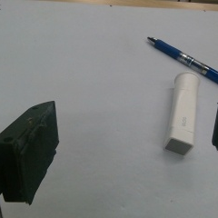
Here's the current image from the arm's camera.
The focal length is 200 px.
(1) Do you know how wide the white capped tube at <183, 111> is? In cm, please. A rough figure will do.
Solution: 2 cm
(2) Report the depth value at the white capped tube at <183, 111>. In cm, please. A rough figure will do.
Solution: 17 cm
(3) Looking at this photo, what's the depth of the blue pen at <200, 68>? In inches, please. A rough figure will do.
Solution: 10 in
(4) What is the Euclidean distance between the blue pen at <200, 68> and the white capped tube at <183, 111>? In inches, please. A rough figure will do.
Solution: 4 in
